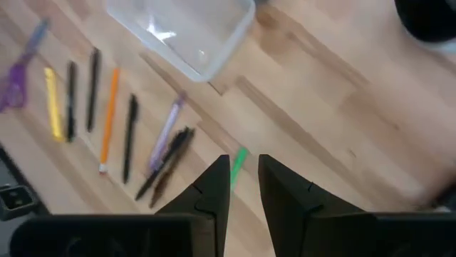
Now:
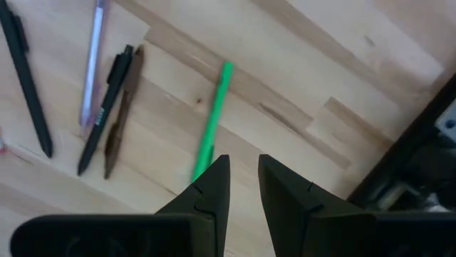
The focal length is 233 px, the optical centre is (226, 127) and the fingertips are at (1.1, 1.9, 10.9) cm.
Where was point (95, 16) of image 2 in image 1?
[172, 108]
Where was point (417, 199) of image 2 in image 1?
out of view
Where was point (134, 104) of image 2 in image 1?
[180, 163]
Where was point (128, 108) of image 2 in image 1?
[176, 165]
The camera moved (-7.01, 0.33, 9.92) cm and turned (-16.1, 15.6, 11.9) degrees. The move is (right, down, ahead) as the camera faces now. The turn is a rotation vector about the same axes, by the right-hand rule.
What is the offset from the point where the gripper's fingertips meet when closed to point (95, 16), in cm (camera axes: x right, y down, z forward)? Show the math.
In image 1: (172, 108)
Lens distortion: small
Without the rotation = (172, 108) rotated by (16.1, -15.6, -11.9) degrees = (82, 54)
Shift in y = 54 − 16 = 38 px
Pixels from centre = 54 − 127 = -73 px
Depth = (focal length × move down − pixels from centre × move ahead) / shift = (233 × 0.33 − (-73) × 9.92) / 38 = (76.89 − (-724.16)) / 38 = 801.05 / 38 = 21.1 cm
Right of the camera ≈ -12.1 cm
Down from the camera ≈ -10.2 cm
From the fingertips = (right, down, depth) − fingertips = (-12.1, -10.2, 21.1) − (1.1, 1.9, 10.9) = (-13.2, -12.1, 10.2) cm
Is that point where the fingertips would close? no
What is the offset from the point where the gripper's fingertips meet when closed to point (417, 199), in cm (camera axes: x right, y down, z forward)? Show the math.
In image 1: out of view, so can't triangulate
Estimated depth ≈ 24.9 cm
Right of the camera ≈ 20.7 cm
Down from the camera ≈ 7.8 cm
From the fingertips = (right, down, depth) − fingertips = (20.7, 7.8, 24.9) − (1.1, 1.9, 10.9) = (19.6, 5.9, 14.0) cm
Is that point where the fingertips would close? no
